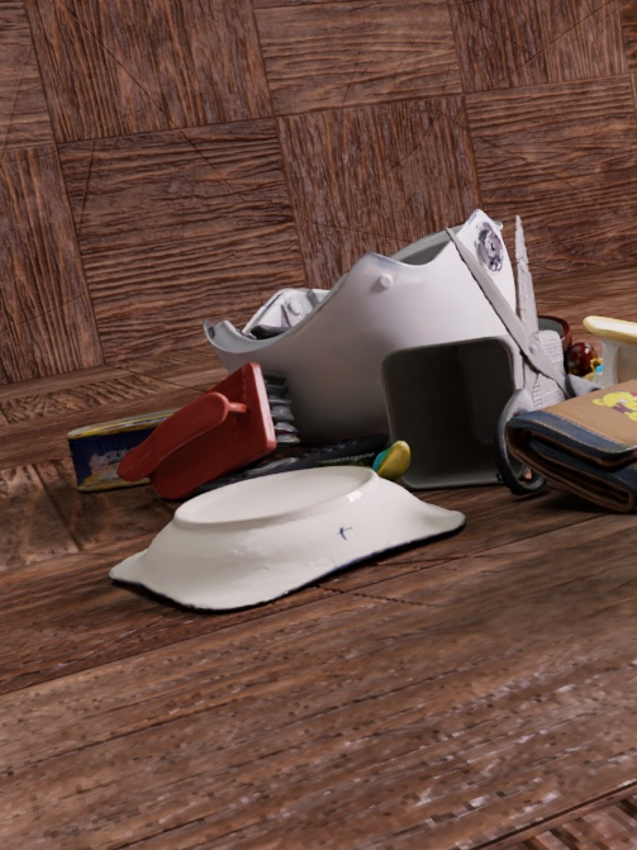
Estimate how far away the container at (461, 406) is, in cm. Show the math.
Opposite edges: (384, 397), (562, 397)
Real size ~ 11.7 cm
Size in pixels = 562 - 384 = 178 px
Focal length ~ 1160 px
Depth = focal length * real size / size in pixels = 1160 * 11.7 / 178 = 76.2 cm
